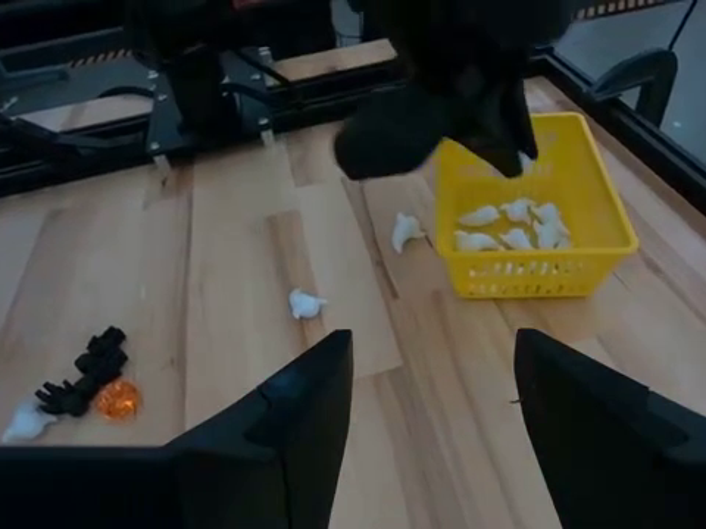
Q1. Identify whichever of point x=308, y=105 and point x=575, y=413 lies farther from the camera.
A1. Point x=308, y=105

Q2. Depth reading at point x=305, y=425?
A2. 0.067 m

Q3. Camera-to-point x=25, y=169 range?
A3. 0.483 m

Q4. Which one is more in the foreground, point x=441, y=128 or point x=299, y=174?
A4. Point x=441, y=128

Q5. What depth does the camera see point x=642, y=246 at?
A5. 0.329 m

